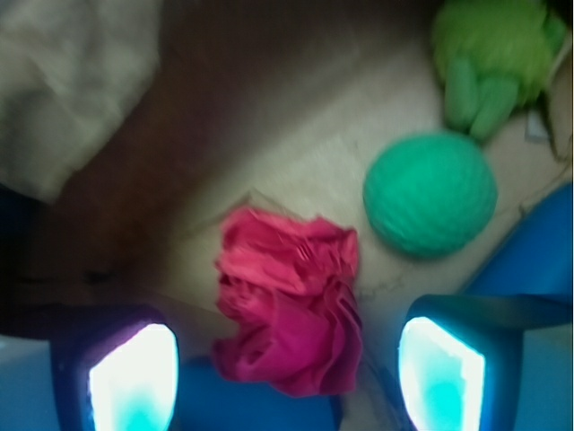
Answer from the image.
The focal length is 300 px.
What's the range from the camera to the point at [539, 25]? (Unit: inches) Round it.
3

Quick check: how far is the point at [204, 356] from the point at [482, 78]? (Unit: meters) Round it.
0.14

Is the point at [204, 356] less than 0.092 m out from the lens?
No

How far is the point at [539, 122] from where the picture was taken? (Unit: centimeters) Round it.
10

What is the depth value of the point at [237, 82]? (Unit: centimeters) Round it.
12

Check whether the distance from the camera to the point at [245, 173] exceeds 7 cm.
Yes

